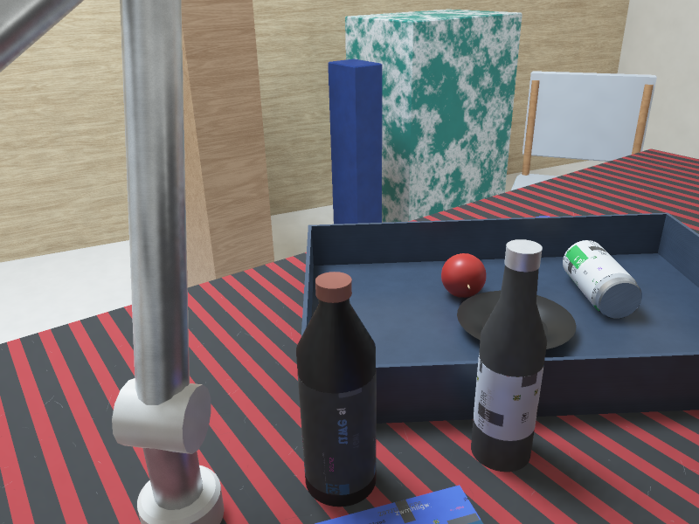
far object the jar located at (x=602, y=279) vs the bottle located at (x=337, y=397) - The jar
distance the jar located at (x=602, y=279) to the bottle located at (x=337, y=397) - 19.3in
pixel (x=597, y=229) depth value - 39.4in
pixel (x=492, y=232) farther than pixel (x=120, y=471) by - 15.5in
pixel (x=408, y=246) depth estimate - 39.4in
